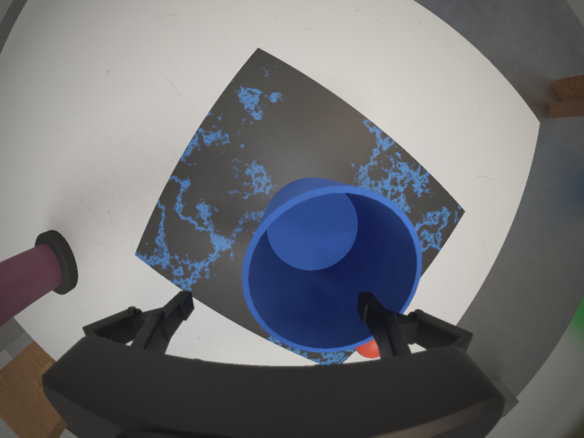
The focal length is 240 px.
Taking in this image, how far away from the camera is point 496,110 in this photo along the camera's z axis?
7.60 inches

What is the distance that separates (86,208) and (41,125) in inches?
6.29

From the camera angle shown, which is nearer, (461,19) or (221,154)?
(221,154)

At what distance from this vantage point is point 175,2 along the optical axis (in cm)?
16.2

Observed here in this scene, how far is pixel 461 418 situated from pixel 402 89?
244 millimetres

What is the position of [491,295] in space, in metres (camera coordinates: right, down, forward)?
(1.433, 0.552, 1.236)

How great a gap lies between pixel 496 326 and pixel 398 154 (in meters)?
2.155

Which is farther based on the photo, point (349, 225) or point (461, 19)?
point (461, 19)

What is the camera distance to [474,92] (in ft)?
0.621

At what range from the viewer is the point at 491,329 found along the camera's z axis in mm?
1314

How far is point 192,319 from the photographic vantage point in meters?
0.235

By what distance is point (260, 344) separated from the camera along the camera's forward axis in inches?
9.55

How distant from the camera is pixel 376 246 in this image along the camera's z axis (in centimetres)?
16.4

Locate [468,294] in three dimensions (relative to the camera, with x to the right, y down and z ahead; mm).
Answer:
(229, 98, 240)

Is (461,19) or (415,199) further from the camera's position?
(461,19)

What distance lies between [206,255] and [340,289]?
12.9 cm

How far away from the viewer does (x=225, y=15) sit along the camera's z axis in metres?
0.170
